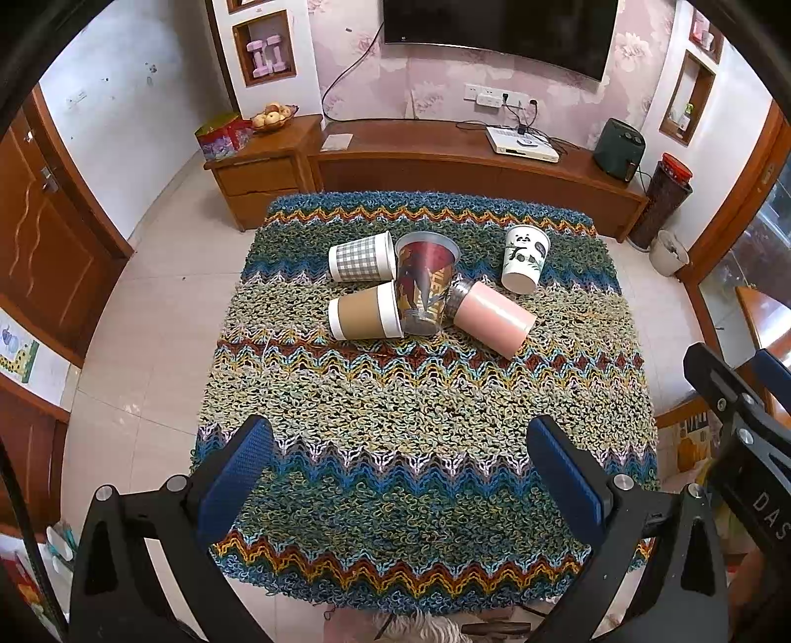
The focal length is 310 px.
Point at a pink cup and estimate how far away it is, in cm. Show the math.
Pixel: (498, 322)
Opposite edges: (473, 336), (500, 293)
Apparent size = sqrt((500 - 473)**2 + (336 - 293)**2) = 51 px
Physical size ~ 6.1 cm
Distance = focal length * physical size / apparent size = 310 * 6.1 / 51 = 37.1 cm
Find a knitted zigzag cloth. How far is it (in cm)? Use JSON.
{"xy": [402, 494], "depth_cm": 30.5}
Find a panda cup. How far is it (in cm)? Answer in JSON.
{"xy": [525, 242], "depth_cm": 39.2}
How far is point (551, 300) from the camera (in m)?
0.419
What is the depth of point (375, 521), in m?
0.290
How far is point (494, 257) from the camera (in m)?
0.459
